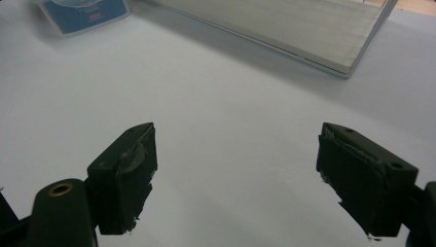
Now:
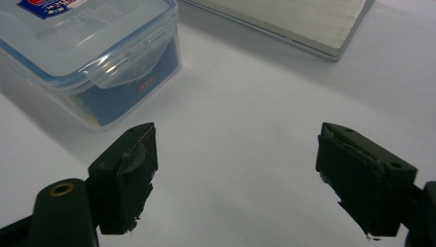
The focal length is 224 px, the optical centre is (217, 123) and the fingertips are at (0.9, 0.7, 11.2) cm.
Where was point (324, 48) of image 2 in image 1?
[335, 66]
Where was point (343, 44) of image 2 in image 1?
[354, 62]
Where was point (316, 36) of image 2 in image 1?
[327, 54]
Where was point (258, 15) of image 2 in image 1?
[270, 34]
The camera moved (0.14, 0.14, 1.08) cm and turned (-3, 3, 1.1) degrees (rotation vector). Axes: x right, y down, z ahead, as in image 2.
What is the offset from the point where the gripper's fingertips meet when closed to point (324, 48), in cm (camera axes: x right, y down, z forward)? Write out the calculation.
Match in image 1: (335, 66)
Lens distortion: small
Corrected for the turn = (335, 66) rotated by (3, -3, -1.1) degrees = (321, 53)
Disparity in y = 53 - 48 = 5 px, too small to triangulate
Estimated depth ≈ 23.9 cm
Right of the camera = (x - centre x) × depth / focal length = (324 - 217) × 23.9 / 224 = 11.4 cm
Down from the camera = (y - centre y) × depth / focal length = (48 - 123) × 23.9 / 224 = -8.0 cm
Offset = (right, down, depth) - fingertips = (11.4, -8.0, 23.9) - (0.9, 0.7, 11.2) = (10.5, -8.7, 12.7) cm
Between the fingers? no
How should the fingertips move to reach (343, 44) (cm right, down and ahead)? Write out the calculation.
Match in image 1: (354, 62)
Lens distortion: small
Corrected for the turn = (354, 62) rotated by (3, -3, -1.1) degrees = (339, 49)
Disparity in y = 49 - 44 = 5 px, too small to triangulate
Estimated depth ≈ 24.0 cm
Right of the camera ≈ 13.7 cm
Down from the camera ≈ -8.5 cm
Offset = (right, down, depth) - fingertips = (13.7, -8.5, 24.0) - (0.9, 0.7, 11.2) = (12.8, -9.2, 12.8) cm
Between the fingers? no
